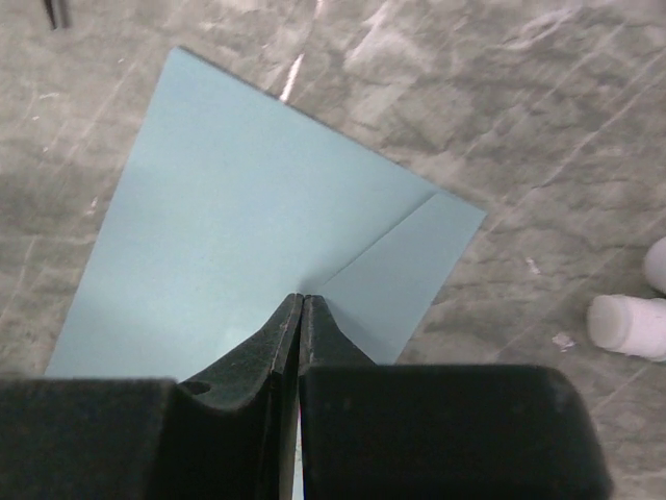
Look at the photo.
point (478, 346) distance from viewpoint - 15.7cm.
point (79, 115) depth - 14.3cm.
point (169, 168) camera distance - 14.5cm.
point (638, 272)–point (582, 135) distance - 4.9cm.
